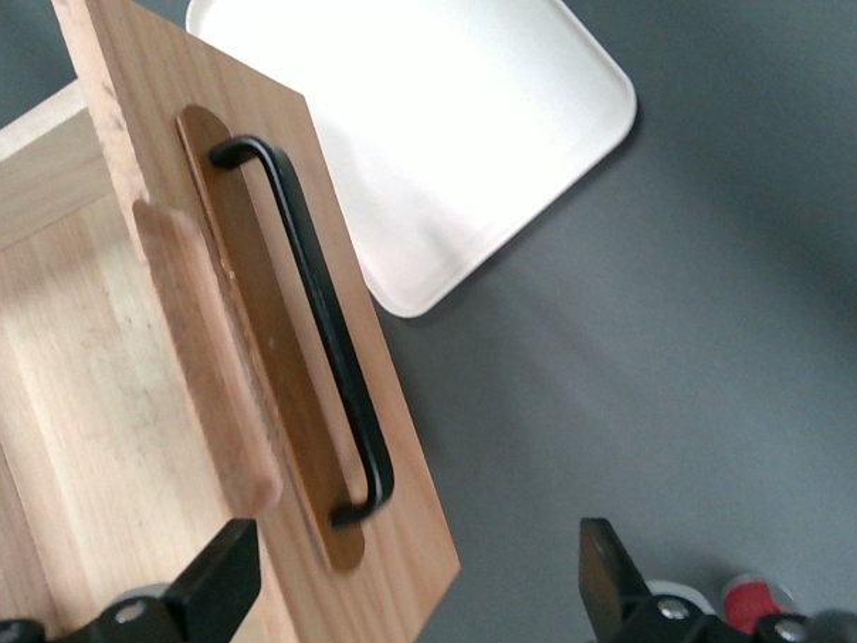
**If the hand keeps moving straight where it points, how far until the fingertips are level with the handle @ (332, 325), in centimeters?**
6.5cm ahead.

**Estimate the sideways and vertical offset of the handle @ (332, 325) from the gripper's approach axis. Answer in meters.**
Move the gripper 0.035m to the left and 0.051m up.

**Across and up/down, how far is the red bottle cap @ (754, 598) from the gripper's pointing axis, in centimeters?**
Move 23.8cm to the right and 17.1cm down.

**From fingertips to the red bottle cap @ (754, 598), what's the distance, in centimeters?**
Around 37.5cm to the red bottle cap @ (754, 598).

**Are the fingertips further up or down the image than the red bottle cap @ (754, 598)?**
The fingertips are further up in the image.

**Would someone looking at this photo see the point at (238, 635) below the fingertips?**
Yes.

